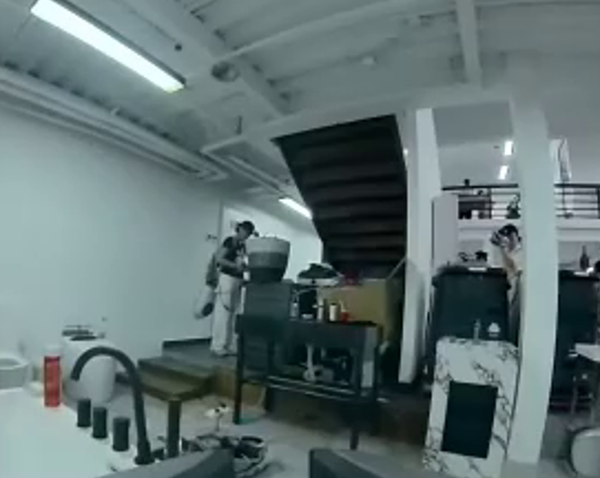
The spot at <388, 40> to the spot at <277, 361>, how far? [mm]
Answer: 3967
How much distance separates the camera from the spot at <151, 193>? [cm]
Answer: 528.9
